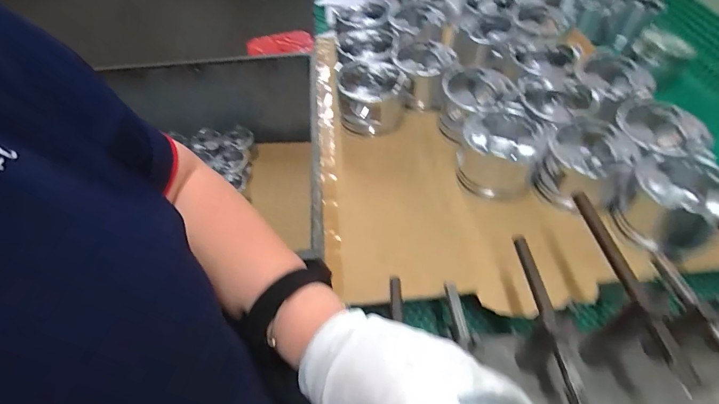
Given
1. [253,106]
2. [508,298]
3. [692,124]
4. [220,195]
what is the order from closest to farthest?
[220,195]
[508,298]
[692,124]
[253,106]

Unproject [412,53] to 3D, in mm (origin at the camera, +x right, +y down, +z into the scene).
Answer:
(93, -262, 689)

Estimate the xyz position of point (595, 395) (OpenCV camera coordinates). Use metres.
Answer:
(0.208, 0.171, 0.344)

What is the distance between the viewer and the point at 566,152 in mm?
491

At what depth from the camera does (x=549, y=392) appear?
34.2 cm

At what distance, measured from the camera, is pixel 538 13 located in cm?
75.9

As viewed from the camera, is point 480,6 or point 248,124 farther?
point 248,124

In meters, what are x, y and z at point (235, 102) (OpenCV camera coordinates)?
(-0.422, -0.339, 1.330)

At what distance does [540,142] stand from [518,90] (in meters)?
0.10

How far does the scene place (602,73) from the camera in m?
0.62

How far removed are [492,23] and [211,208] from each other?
0.69 metres

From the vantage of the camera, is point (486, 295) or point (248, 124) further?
point (248, 124)

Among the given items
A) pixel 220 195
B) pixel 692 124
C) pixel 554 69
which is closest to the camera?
pixel 220 195

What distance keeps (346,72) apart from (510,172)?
1.021ft

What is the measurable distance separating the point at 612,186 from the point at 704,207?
91mm

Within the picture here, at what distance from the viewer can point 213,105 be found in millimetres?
1355

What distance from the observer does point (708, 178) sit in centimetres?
47.1

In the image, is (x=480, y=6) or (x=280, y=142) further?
(x=280, y=142)

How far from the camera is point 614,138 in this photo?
0.51 m

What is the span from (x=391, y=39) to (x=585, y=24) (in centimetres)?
64.1

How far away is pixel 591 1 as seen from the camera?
3.419ft

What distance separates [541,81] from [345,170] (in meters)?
0.33

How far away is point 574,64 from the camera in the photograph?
613mm
